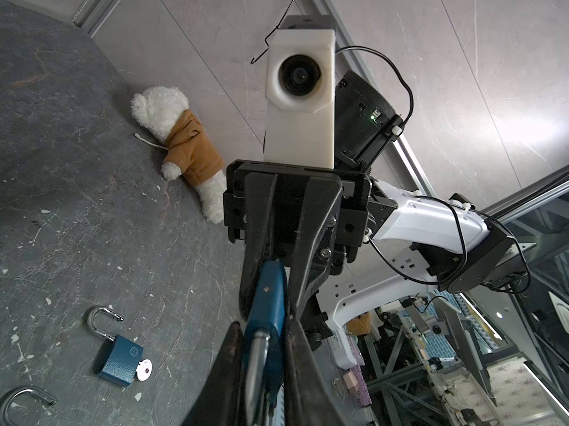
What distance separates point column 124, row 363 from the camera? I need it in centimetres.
The depth is 25.0 cm.
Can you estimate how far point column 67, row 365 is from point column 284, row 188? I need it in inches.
That's roughly 10.4 in.
